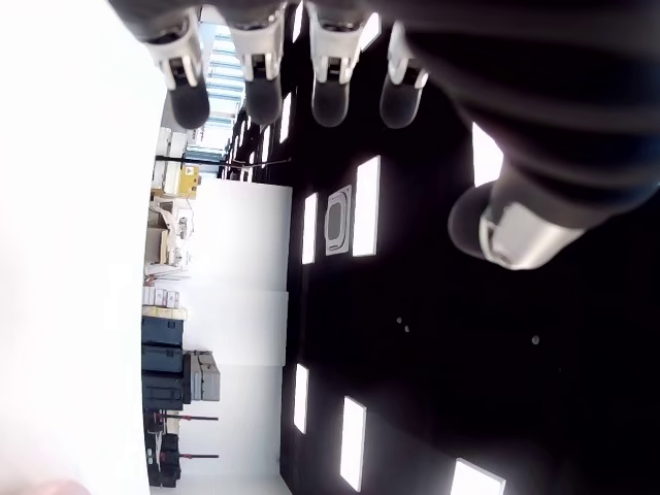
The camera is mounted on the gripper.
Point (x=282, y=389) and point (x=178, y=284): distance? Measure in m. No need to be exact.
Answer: ~1.6 m.
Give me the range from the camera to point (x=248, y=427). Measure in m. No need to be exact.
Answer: ~4.5 m.
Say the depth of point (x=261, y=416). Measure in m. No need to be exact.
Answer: ~4.6 m.
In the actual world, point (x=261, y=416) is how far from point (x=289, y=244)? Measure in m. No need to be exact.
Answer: ~2.0 m.
